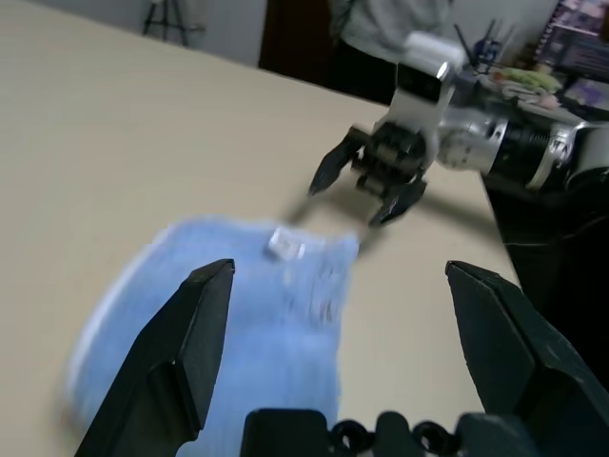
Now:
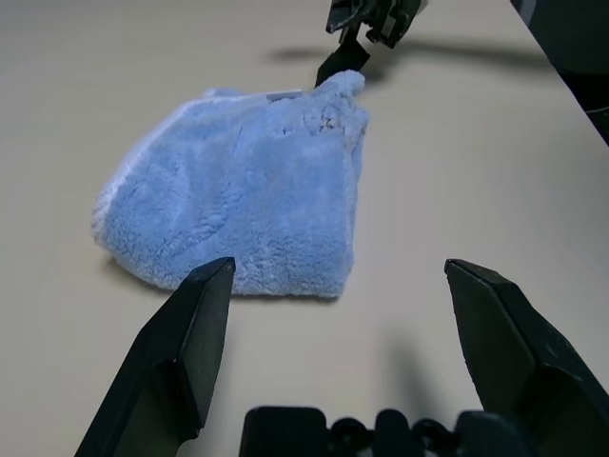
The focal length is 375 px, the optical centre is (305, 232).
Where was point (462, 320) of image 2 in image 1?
on the gripper
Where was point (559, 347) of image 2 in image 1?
on the gripper
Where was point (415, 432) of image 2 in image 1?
on the gripper
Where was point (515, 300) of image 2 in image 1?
on the gripper
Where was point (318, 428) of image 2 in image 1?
on the gripper
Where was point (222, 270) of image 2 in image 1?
on the gripper
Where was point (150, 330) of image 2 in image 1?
on the gripper
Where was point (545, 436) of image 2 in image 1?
on the gripper
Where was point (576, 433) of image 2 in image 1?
on the gripper
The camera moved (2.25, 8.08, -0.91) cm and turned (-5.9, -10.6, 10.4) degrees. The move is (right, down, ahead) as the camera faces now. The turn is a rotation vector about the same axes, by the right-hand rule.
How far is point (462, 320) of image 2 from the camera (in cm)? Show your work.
Same point in image 1: it moves with the camera, so can't triangulate
Estimated depth ≈ 10.7 cm
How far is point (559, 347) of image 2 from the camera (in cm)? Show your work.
Same point in image 1: it moves with the camera, so can't triangulate
Estimated depth ≈ 7.4 cm
